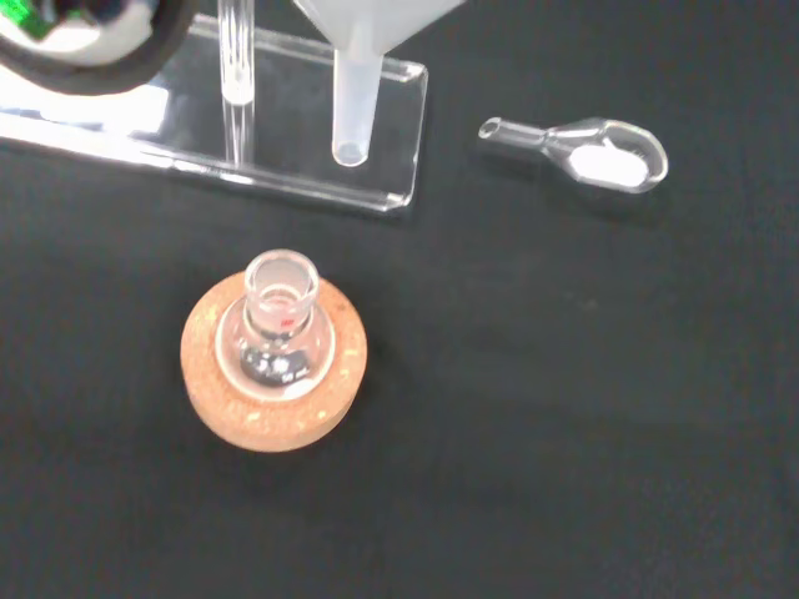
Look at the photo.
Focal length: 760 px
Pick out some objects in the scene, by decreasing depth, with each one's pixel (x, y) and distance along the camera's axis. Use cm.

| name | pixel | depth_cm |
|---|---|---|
| clear glass tube | [598, 152] | 43.0 |
| clear acrylic stand | [241, 105] | 40.8 |
| clear glass tube | [236, 18] | 35.2 |
| clear glass flask | [275, 343] | 29.9 |

